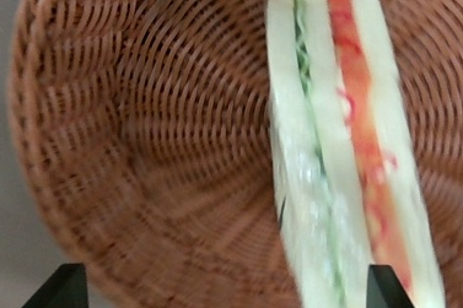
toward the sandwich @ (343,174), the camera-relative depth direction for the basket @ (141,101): closer
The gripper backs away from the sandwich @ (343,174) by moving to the left.
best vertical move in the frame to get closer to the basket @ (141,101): up
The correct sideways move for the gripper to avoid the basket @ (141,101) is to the right.
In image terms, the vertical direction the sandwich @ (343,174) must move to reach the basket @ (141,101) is up.
